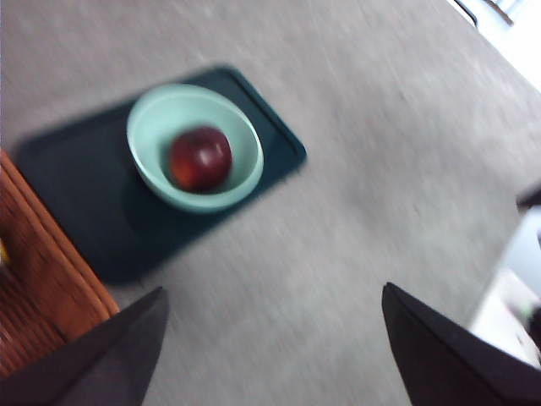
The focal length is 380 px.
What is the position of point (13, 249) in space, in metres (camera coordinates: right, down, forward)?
(-0.197, 0.034, 0.288)

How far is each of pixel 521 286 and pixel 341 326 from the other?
0.285 metres

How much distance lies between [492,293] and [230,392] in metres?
0.352

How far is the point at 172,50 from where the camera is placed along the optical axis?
47.3cm

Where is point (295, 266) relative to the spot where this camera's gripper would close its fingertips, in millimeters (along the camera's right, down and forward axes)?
(18, 36, 275)

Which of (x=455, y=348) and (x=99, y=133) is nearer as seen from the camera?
(x=455, y=348)

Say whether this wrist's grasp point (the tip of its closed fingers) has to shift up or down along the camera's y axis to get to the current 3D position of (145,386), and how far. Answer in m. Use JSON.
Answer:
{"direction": "down", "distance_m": 0.021}

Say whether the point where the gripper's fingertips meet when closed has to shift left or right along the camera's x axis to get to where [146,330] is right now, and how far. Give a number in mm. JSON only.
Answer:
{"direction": "left", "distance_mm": 36}

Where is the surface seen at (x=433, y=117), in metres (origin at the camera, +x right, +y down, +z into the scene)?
(0.247, -0.136, 0.610)

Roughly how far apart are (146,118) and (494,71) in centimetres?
70.2

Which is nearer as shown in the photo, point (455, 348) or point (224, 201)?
point (455, 348)

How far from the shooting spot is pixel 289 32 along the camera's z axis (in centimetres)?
57.4

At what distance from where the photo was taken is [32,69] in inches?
15.36

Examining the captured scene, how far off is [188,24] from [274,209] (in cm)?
27.6

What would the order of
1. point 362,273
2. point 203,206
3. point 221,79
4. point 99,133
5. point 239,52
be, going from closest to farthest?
point 203,206 < point 99,133 < point 362,273 < point 221,79 < point 239,52

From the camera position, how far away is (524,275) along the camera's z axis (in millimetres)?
522

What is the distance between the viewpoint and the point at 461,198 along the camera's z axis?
0.546 metres

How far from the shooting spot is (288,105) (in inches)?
19.85

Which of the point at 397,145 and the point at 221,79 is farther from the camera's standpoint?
the point at 397,145

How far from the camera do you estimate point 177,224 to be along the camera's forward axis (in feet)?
1.216

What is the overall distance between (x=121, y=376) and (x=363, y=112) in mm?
519

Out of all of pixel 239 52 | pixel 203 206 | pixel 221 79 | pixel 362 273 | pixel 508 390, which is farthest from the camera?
pixel 239 52

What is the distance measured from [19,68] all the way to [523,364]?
0.467 metres

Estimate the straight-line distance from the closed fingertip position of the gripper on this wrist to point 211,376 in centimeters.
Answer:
23.7

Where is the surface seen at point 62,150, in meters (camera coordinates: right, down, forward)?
(-0.200, -0.049, 0.361)

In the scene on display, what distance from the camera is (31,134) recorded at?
1.176 ft

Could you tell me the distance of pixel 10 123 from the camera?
35.6 cm
